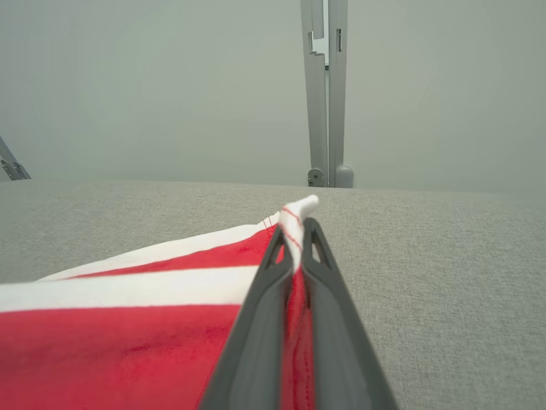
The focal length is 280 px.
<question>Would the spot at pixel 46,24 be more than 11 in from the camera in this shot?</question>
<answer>Yes.</answer>
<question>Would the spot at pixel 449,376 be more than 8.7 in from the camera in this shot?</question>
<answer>No.</answer>
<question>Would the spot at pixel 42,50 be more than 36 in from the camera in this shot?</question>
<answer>No.</answer>
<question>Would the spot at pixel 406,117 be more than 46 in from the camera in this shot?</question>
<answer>No.</answer>
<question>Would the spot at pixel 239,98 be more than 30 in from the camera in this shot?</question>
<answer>No.</answer>
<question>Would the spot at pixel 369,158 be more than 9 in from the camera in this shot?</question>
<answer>Yes.</answer>
